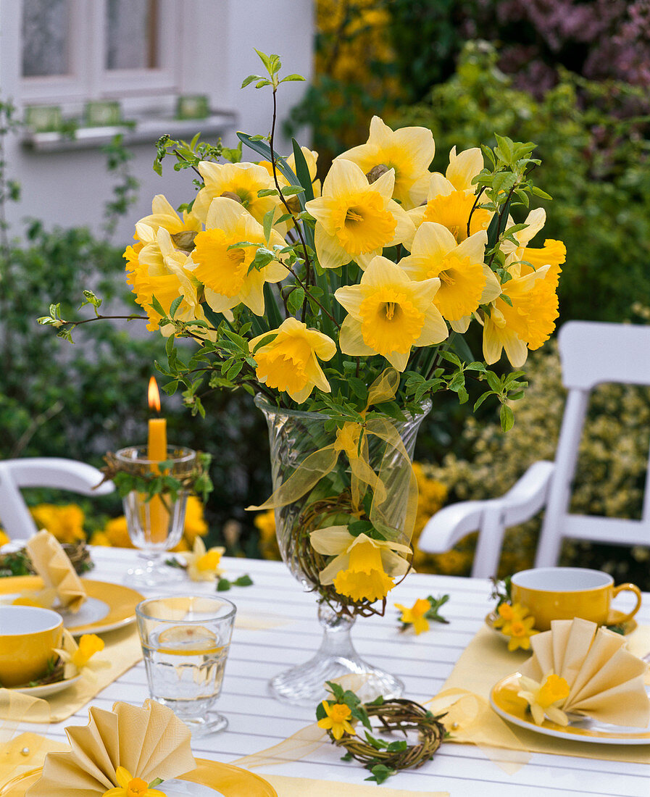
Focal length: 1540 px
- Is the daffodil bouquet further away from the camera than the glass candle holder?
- no
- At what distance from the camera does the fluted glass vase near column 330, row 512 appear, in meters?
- about 1.39m
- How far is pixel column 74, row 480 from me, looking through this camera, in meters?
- about 2.03m
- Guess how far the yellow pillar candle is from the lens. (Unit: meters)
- about 1.69m
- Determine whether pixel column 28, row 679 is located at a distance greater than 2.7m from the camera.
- no
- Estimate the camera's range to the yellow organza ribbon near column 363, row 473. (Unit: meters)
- about 1.35m
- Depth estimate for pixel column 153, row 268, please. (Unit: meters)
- about 1.36m
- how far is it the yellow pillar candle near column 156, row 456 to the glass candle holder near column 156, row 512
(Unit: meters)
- about 0.06m
